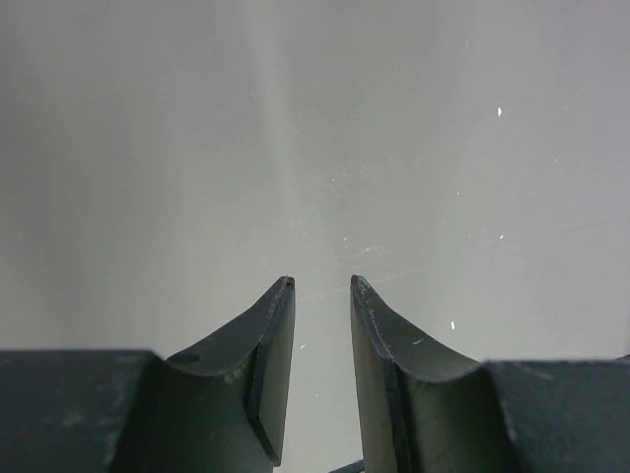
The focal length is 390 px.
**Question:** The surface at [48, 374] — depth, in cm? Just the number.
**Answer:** 3.3

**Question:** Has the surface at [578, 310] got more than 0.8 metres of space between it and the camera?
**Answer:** No.

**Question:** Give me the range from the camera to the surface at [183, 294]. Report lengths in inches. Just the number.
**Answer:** 10.5

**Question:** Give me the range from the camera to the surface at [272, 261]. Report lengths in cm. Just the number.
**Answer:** 27.9

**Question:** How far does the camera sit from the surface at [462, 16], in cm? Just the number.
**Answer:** 26.7

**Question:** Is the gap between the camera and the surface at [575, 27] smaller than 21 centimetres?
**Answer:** No.

